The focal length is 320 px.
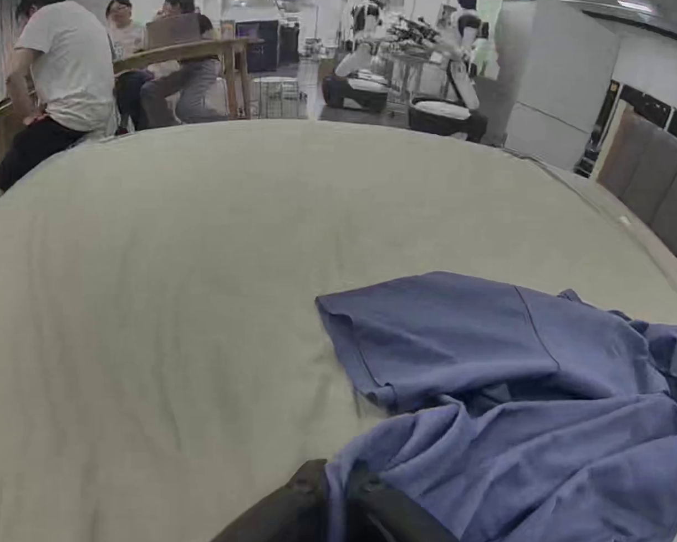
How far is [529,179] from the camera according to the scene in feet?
2.41

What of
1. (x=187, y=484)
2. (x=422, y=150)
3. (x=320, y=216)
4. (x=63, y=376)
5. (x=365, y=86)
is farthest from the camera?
(x=365, y=86)

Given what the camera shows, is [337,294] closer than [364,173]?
Yes

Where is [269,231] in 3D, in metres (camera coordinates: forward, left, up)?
(0.379, 0.083, 0.050)

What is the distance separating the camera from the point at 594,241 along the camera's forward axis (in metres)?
0.52

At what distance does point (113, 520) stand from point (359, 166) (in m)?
0.60

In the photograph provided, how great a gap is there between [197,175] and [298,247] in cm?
28.7

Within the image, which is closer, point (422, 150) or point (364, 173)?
point (364, 173)

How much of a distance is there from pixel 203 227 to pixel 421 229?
11.18 inches

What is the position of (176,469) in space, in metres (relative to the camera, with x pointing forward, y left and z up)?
(0.160, 0.108, -0.125)

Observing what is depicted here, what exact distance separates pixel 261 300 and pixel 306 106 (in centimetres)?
364.0

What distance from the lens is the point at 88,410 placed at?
0.584ft

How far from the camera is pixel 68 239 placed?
35.1 centimetres

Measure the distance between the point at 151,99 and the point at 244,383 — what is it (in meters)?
2.49

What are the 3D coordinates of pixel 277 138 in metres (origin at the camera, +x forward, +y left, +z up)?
(0.687, 0.136, 0.308)

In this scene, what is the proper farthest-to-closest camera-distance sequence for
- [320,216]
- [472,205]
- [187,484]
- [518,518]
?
[472,205] > [320,216] > [187,484] > [518,518]

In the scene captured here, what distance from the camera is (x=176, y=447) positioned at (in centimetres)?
17.1

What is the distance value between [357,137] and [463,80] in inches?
96.73

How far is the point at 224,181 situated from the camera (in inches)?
19.20

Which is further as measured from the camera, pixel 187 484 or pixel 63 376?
pixel 63 376

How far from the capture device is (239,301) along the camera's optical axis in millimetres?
284

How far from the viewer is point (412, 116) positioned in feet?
8.87

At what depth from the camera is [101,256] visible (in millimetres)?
323
